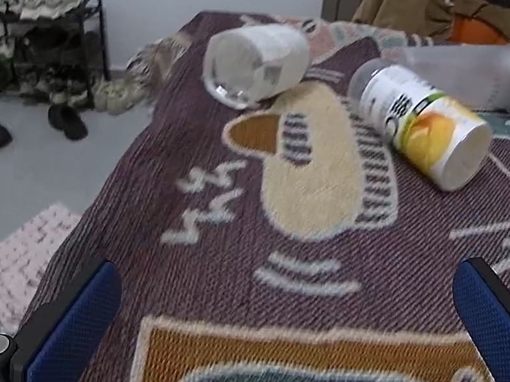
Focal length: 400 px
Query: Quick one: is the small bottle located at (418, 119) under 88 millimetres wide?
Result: yes
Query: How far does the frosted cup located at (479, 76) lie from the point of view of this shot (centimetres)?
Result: approximately 40.0 centimetres
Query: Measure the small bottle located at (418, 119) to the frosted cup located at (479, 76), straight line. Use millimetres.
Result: approximately 168 millimetres
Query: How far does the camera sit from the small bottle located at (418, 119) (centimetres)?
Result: approximately 29.2 centimetres
